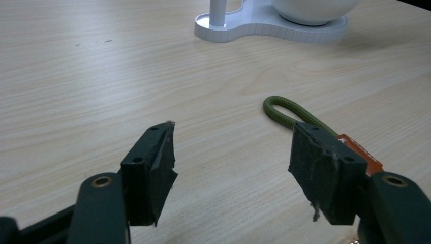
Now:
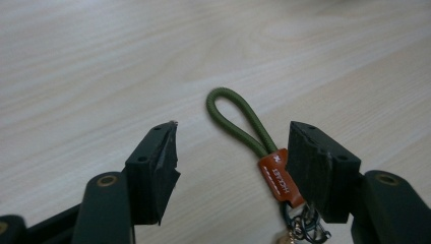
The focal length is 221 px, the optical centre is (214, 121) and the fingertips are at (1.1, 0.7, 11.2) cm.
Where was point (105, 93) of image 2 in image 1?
[176, 101]
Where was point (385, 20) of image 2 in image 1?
[394, 60]
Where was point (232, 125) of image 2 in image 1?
[293, 122]
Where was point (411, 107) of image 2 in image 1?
out of view
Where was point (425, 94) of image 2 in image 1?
out of view
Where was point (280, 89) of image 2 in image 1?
[324, 101]
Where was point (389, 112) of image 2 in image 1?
out of view
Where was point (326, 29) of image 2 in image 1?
[348, 65]
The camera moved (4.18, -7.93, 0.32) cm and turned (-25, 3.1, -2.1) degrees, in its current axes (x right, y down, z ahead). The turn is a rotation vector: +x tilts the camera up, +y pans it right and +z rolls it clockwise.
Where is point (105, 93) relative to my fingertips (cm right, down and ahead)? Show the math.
Same point in image 1: (176, 101)
Lens distortion: small
With the camera's turn undone = (176, 101) rotated by (25, -3.1, 2.1) degrees = (159, -10)
Disparity in y = -10 - 93 = -103 px
Pixels from centre = -10 - 121 = -131 px
Depth = (focal length · move down - pixels from centre · move ahead) / disparity = (221 · (-7.93) - (-131) · 0.32) / (-103) = (-1752.53 - (-41.92)) / (-103) = -1710.61 / (-103) = 16.6 cm
Right of the camera = (x - centre x) · depth / focal length = (105 - 214) · 16.6 / 221 = -8.2 cm
Down from the camera = (y - centre y) · depth / focal length = (93 - 121) · 16.6 / 221 = -2.1 cm
From the fingertips = (right, down, depth) - fingertips = (-8.2, -2.1, 16.6) - (1.1, 0.7, 11.2) = (-9.3, -2.8, 5.4) cm
Between the fingers? no
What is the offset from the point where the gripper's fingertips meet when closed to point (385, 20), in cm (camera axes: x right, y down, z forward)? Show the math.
Same point in image 1: (394, 60)
Lens distortion: small
With the camera's turn undone = (394, 60) rotated by (25, -3.1, 2.1) degrees = (420, -52)
Disparity in y = -52 - 20 = -72 px
Pixels from centre = -52 - 121 = -173 px
Depth = (focal length · move down - pixels from centre · move ahead) / disparity = (221 · (-7.93) - (-173) · 0.32) / (-72) = (-1752.53 - (-55.36)) / (-72) = -1697.17 / (-72) = 23.6 cm
Right of the camera ≈ 18.6 cm
Down from the camera ≈ -10.8 cm
From the fingertips = (right, down, depth) - fingertips = (18.6, -10.8, 23.6) - (1.1, 0.7, 11.2) = (17.5, -11.5, 12.4) cm
Between the fingers? no
